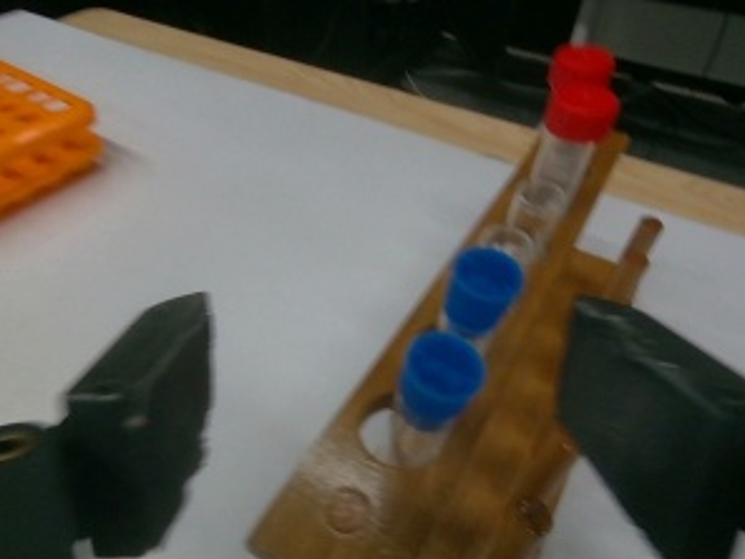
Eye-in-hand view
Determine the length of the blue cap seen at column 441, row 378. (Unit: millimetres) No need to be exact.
21
